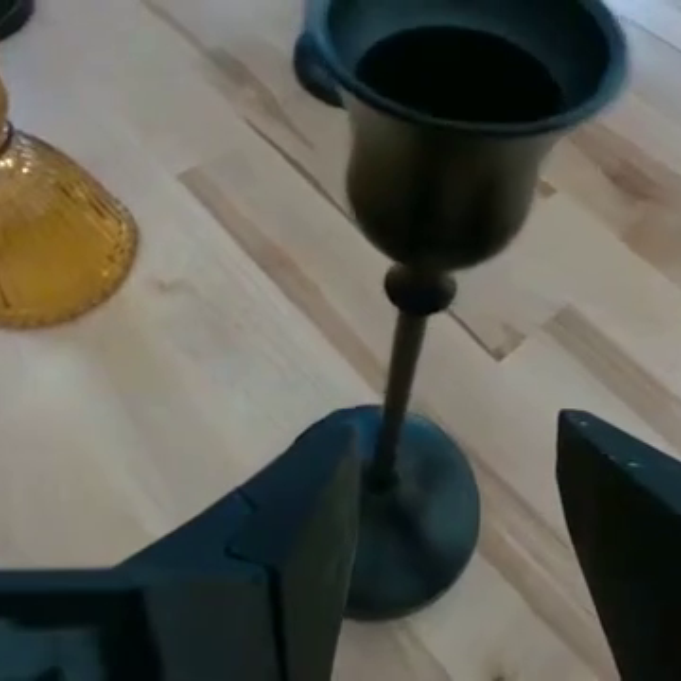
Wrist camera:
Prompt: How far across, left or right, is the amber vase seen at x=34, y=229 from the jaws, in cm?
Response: 14.0 centimeters to the left, more or less.

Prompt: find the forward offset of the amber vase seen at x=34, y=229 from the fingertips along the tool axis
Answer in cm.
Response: 11.3 centimeters forward.

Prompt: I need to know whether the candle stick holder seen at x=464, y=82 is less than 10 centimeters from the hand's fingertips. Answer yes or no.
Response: yes

